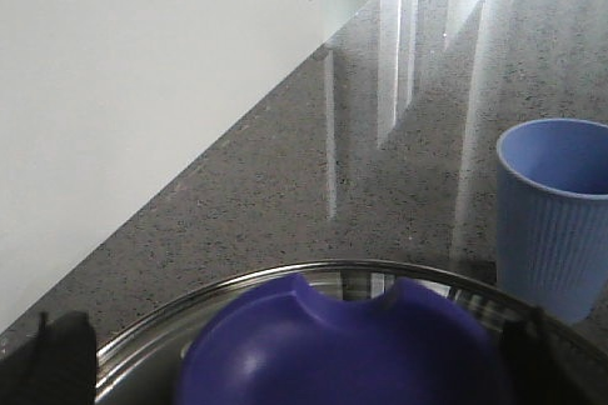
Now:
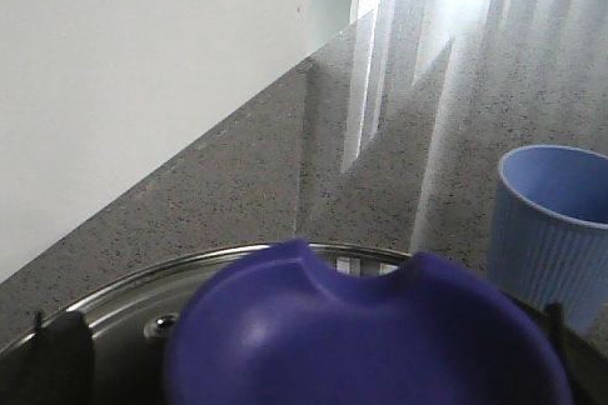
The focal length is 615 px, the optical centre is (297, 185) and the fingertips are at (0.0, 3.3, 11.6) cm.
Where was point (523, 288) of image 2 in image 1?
[530, 260]
